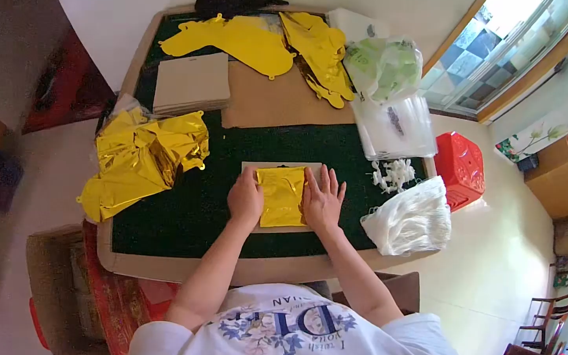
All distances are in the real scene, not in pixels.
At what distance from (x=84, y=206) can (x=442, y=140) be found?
145.4 cm

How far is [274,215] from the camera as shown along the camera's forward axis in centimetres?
52.4

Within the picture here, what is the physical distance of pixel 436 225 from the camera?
0.562 metres

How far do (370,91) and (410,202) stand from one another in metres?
0.318

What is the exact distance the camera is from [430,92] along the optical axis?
1.688m

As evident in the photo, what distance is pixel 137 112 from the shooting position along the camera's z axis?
53.7 cm

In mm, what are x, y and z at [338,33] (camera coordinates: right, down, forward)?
(206, -517, 743)

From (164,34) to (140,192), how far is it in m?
0.581

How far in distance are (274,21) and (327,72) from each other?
289 mm

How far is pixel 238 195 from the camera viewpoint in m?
0.464

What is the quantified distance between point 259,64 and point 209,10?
360 mm

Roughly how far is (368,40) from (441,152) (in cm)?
71.6

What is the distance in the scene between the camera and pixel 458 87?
161.8 cm

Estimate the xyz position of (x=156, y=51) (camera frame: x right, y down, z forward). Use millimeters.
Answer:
(-416, -424, 639)

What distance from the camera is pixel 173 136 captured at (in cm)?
51.5

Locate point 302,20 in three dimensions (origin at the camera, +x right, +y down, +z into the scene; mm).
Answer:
(78, -580, 755)

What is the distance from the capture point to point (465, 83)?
152.3 cm

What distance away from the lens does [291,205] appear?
0.536m
